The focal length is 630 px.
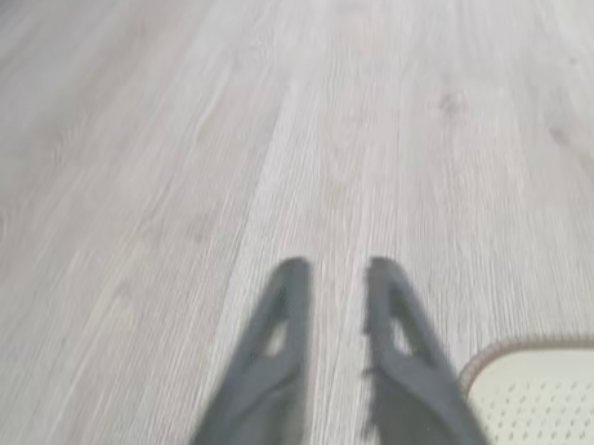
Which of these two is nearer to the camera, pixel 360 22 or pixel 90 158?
pixel 90 158

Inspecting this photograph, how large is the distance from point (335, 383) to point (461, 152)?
43.2cm

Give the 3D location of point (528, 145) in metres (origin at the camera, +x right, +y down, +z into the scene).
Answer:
(0.347, -0.115, 0.918)

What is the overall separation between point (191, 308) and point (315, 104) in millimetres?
427

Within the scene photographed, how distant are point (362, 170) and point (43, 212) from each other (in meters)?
0.421

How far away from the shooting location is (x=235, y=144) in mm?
933

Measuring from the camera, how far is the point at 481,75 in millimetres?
1073

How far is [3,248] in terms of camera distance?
0.793m

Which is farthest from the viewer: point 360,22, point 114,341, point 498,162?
point 360,22

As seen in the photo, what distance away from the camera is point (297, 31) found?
3.904 ft

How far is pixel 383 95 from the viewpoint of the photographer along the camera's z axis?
1024 millimetres

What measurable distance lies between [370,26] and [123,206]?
0.632m

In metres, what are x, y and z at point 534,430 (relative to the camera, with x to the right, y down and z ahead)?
(0.205, 0.182, 0.537)

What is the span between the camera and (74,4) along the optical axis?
1279 mm

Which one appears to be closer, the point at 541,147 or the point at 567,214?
the point at 567,214

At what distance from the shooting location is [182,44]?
115.3cm

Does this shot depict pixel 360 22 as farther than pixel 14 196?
Yes

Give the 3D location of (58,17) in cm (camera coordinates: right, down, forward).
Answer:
(-46.0, -39.8, 124.5)

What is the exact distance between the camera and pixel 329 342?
2.168ft

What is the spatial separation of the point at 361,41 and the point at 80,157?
545mm

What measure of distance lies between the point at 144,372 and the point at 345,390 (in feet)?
0.668

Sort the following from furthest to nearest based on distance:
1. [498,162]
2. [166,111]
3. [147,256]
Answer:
[166,111]
[498,162]
[147,256]

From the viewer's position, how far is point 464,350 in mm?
661
